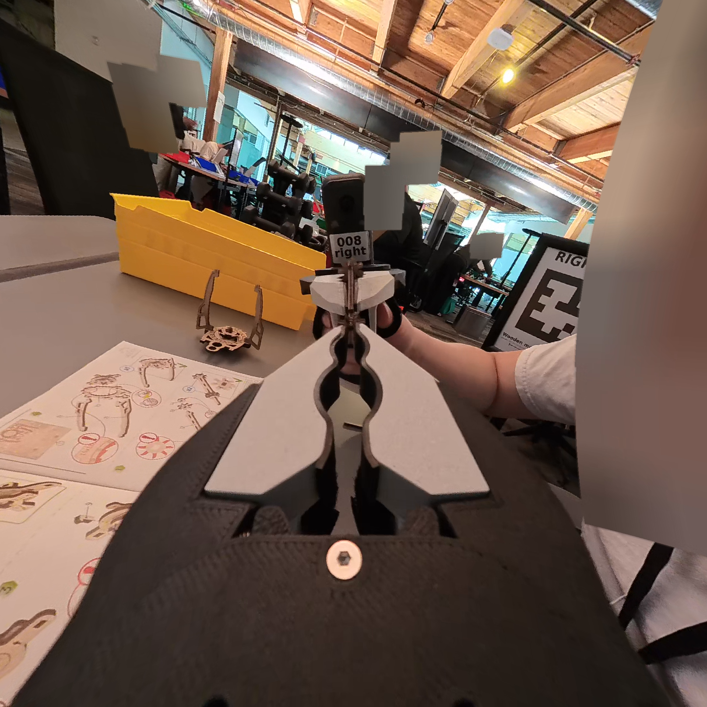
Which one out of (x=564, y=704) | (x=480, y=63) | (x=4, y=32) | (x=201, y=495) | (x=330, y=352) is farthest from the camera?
(x=480, y=63)

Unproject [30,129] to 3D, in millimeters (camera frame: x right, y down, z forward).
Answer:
(-661, -459, 606)

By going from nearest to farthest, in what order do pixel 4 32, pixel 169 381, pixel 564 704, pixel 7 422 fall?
pixel 564 704 < pixel 7 422 < pixel 169 381 < pixel 4 32

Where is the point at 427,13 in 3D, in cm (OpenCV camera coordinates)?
(91.5, -419.9, 365.8)

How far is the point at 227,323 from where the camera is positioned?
41.1 centimetres

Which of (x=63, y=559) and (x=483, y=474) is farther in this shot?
(x=63, y=559)

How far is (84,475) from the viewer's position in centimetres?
17.2

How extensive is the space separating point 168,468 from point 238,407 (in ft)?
0.075

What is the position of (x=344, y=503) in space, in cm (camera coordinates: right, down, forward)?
(-0.7, 11.4, 22.5)

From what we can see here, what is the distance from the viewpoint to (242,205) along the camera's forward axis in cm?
489.2

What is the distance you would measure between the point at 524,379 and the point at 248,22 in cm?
655.9

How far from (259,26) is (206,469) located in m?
6.652

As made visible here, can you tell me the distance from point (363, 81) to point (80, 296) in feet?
20.156

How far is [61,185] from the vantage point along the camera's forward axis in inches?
26.35

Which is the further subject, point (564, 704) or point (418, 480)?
point (418, 480)

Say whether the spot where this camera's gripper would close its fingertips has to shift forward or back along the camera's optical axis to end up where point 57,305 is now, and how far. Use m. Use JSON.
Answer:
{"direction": "forward", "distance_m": 0.154}

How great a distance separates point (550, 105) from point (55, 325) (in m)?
5.580

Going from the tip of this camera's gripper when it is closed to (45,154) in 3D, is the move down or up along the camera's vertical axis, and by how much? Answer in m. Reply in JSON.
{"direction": "up", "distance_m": 0.412}

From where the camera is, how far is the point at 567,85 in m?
3.657

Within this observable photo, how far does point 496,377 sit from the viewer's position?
436 mm

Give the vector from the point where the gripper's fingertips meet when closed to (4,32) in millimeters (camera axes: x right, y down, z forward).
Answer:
(-658, -592, 407)

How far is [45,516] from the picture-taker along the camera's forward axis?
0.138 meters

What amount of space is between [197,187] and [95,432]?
15.834 ft

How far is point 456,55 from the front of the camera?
4195 mm

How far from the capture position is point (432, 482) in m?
0.067

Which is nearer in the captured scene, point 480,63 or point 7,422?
point 7,422

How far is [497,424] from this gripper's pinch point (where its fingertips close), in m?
0.740
